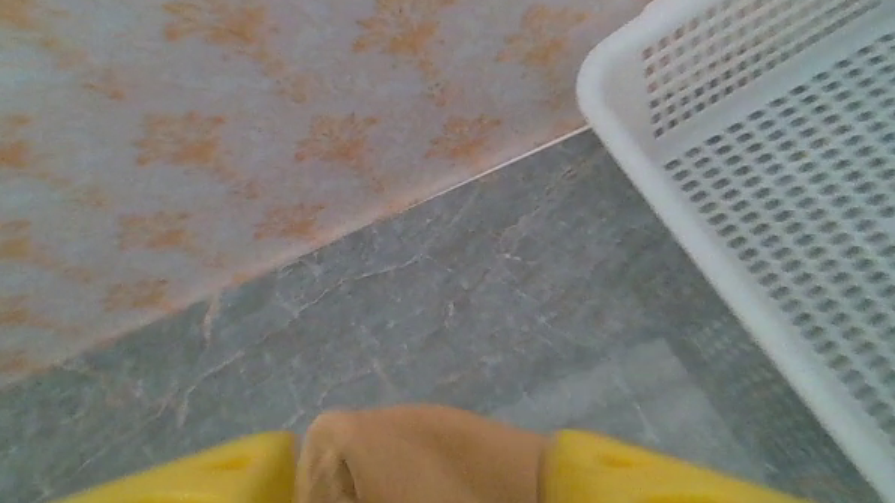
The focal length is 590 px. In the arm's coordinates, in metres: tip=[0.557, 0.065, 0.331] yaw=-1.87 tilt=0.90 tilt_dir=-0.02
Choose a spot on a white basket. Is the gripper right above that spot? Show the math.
White basket: at (775, 135)
Spot straight below the gripper: (584, 475)
Error right in the picture ≈ 0.145 m
Error up in the picture ≈ 0.207 m
Picture right, in the arm's axes = (cos(yaw), sin(yaw)) = (cos(-1.87), sin(-1.87)) = (-0.295, -0.956)
Picture up, in the arm's axes = (-sin(yaw), cos(yaw)) = (0.956, -0.295)
Move = error right * picture right + error up * picture up = 0.145 * (-0.295, -0.956) + 0.207 * (0.956, -0.295) = (0.155, -0.200) m
Goal = tip + move = (0.557, 0.065) + (0.155, -0.200) = (0.712, -0.135) m
Length of the move = sqrt(0.155^2 + (-0.200)^2) = 0.253 m
Lined up (within 0.02 m)? 0.253 >= 0.02, so no
